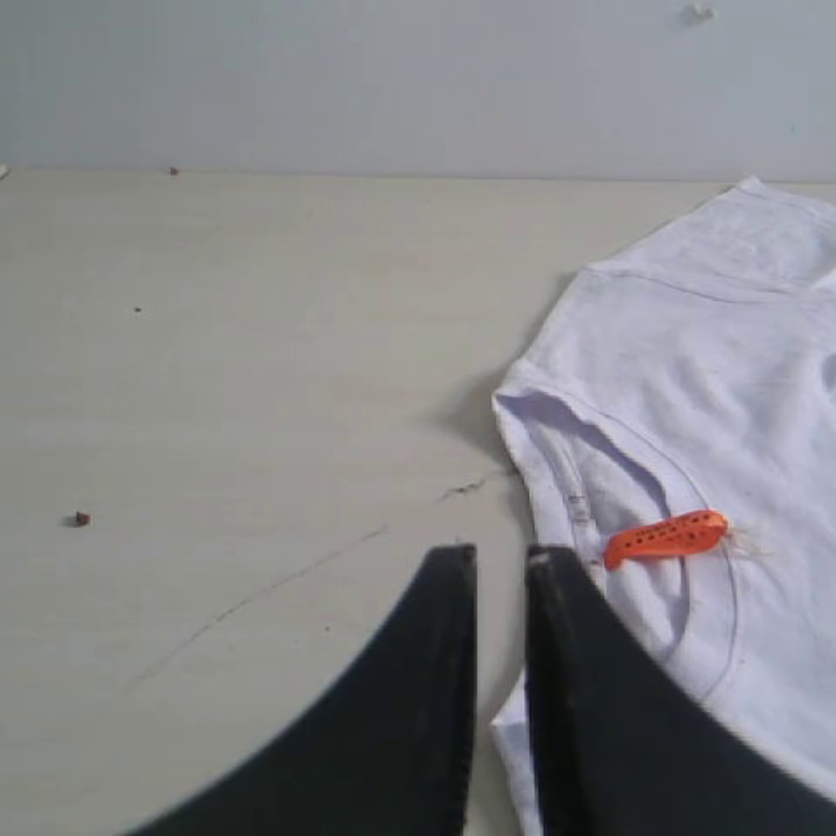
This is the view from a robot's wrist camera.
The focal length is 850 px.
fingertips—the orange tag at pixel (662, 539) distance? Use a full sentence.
The orange tag at pixel (662, 539) sits 236mm from the gripper's fingertips.
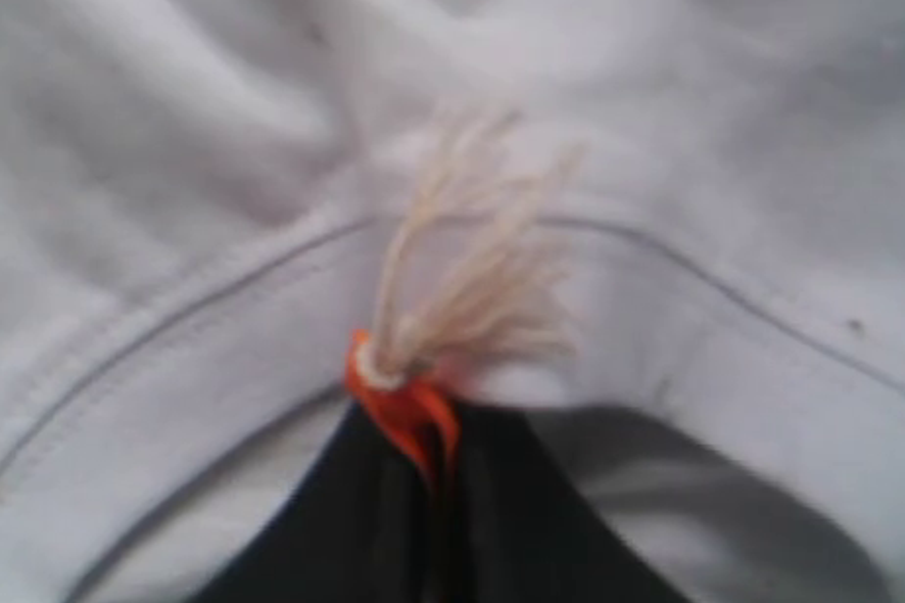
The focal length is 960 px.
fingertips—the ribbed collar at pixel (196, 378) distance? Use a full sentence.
The ribbed collar at pixel (196, 378) sits 30mm from the gripper's fingertips.
